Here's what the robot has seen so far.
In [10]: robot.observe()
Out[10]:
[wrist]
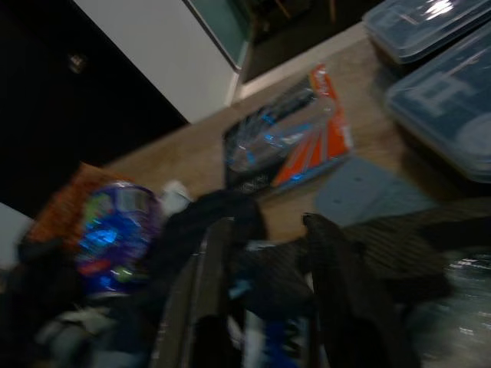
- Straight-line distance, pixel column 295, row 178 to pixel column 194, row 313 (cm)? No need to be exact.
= 18
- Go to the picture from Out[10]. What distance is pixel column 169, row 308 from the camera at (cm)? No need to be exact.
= 7
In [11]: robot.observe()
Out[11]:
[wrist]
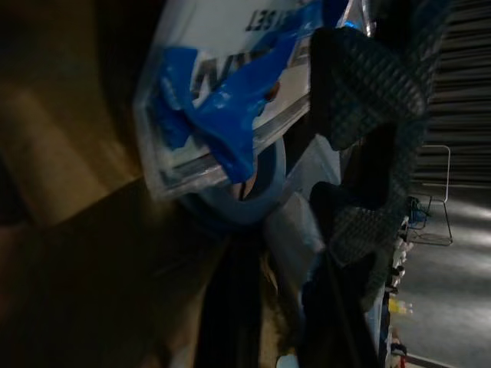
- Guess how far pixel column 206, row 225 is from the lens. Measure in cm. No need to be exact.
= 8
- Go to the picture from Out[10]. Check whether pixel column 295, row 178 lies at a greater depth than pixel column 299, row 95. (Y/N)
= N
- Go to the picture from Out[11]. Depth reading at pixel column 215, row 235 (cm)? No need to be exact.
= 8
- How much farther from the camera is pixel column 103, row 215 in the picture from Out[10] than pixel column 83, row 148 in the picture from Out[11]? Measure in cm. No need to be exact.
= 22
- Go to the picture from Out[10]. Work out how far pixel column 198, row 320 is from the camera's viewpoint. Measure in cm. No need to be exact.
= 7
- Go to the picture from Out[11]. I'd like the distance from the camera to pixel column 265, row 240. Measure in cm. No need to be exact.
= 8
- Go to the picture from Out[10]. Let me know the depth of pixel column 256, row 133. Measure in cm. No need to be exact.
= 30
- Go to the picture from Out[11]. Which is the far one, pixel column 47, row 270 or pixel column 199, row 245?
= pixel column 199, row 245
